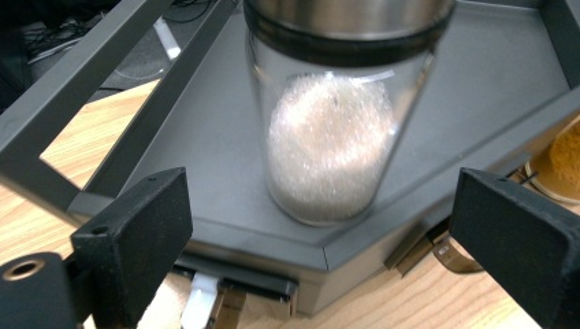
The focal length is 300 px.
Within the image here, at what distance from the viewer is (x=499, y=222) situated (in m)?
0.073

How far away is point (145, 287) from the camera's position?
6.8cm

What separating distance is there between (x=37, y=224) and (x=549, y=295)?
336mm

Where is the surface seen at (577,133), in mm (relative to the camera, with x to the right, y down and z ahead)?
(222, -24, 228)

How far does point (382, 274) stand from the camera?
23.2 centimetres

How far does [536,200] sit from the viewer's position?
0.068 meters

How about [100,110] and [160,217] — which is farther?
[100,110]

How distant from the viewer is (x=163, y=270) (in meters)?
0.076

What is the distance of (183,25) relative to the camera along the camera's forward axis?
1.591 m

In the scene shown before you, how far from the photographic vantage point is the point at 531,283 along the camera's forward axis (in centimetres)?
6.6

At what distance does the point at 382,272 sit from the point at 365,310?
0.031 metres

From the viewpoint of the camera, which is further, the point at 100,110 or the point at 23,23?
the point at 23,23

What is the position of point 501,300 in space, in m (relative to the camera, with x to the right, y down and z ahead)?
(0.157, 0.101, 0.219)

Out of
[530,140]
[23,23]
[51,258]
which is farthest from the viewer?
[23,23]

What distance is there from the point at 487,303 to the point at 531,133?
0.464ft

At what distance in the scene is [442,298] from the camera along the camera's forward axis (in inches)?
8.73

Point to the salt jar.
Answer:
[335,130]
